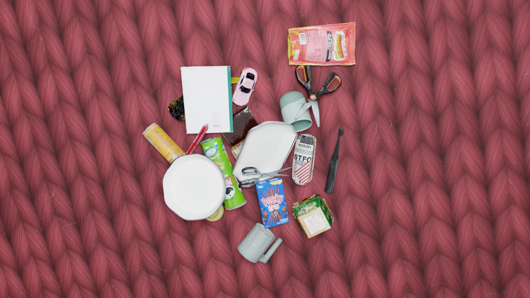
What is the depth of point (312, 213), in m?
1.163
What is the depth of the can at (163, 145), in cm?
122.1
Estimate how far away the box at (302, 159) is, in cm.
122.4
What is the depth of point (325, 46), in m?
1.119
